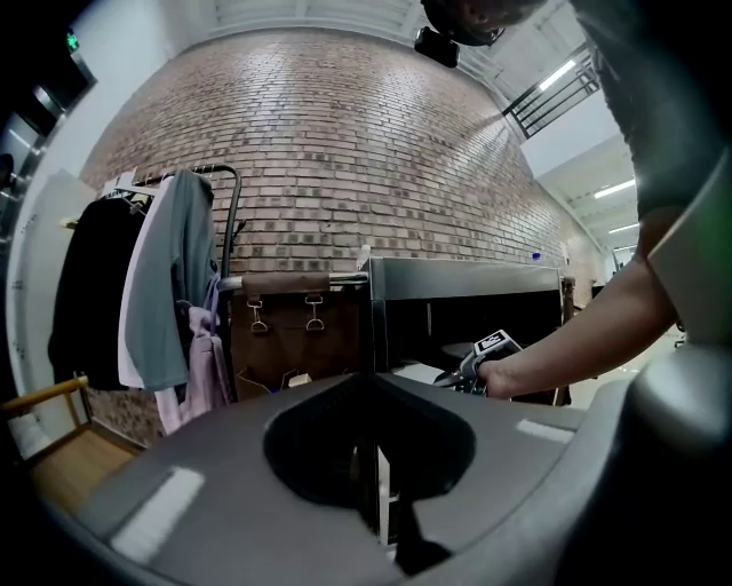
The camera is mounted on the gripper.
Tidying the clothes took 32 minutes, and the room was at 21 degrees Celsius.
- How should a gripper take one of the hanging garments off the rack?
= Lift it by its hanger
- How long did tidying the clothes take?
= 32 minutes
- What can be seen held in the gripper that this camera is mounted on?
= Nothing visible
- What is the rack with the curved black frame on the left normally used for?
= Hanging clothes
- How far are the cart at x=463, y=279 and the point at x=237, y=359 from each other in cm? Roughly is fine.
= 50
